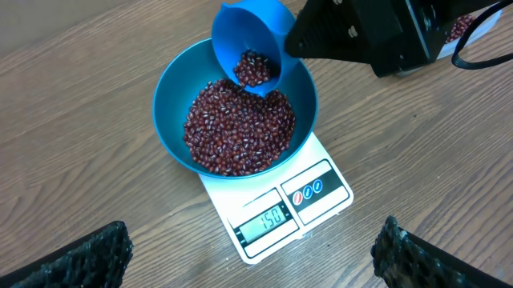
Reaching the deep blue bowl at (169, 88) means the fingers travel ten centimetres to the left, zero centimetres up and twenty-one centimetres forward.
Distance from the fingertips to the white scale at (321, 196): twenty-three centimetres.
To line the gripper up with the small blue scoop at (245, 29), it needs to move one centimetre to the left.
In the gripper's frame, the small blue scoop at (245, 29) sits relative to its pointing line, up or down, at six centimetres up.
